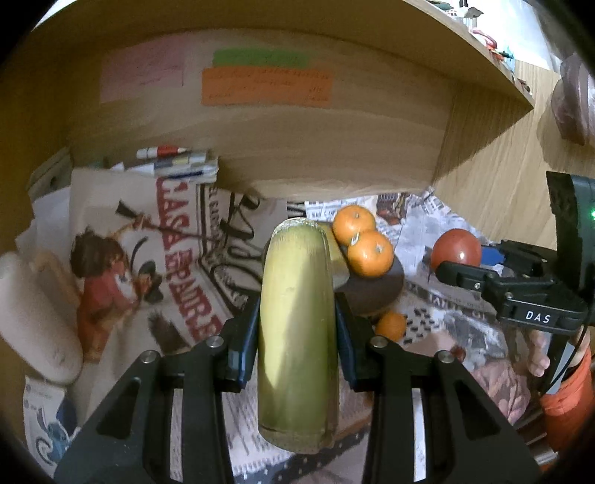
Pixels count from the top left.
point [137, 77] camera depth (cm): 21
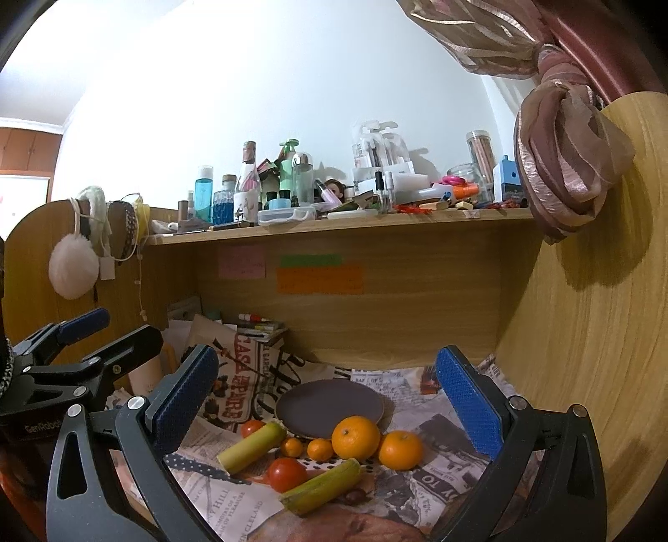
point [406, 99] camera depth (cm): 50
